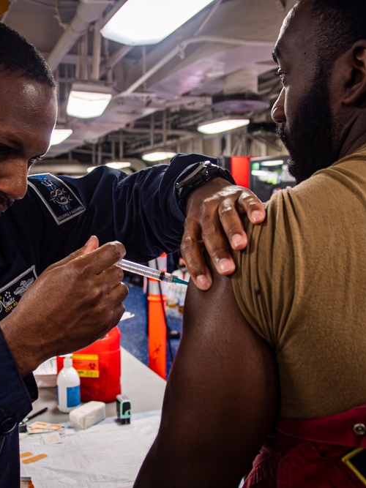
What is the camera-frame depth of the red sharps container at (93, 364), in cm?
189.3
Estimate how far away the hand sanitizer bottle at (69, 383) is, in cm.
180.0
